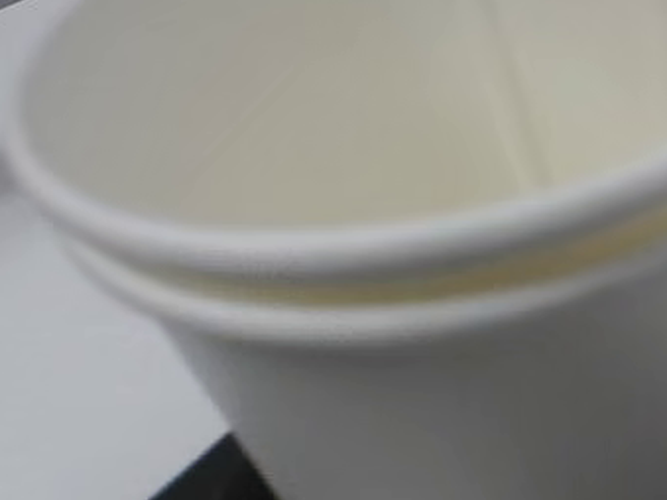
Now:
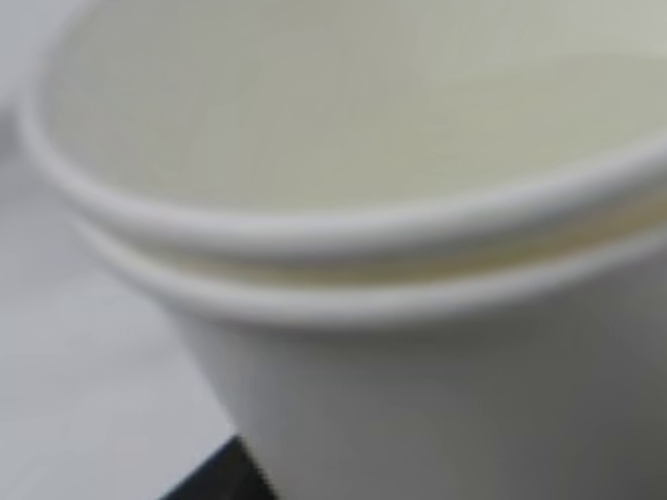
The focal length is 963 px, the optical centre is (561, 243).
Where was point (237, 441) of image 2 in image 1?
on the gripper
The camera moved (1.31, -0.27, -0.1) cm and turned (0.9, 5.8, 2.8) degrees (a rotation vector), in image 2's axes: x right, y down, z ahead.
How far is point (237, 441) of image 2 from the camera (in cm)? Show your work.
In image 1: it moves with the camera, so can't triangulate
Estimated depth ≈ 10.1 cm
